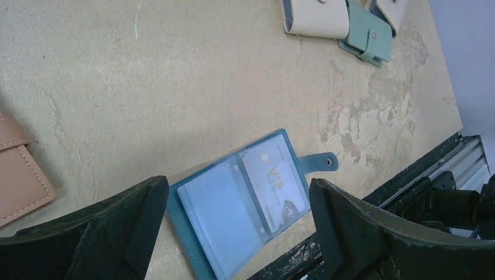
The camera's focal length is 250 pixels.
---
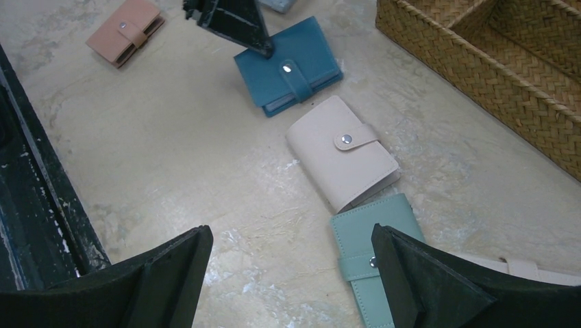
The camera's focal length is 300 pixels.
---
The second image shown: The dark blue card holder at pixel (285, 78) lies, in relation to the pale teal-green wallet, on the left side of it in the image.
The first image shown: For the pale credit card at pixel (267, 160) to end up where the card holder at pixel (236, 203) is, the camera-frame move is 32 mm left, 41 mm down and 24 mm back.
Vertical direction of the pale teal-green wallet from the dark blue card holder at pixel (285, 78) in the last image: down
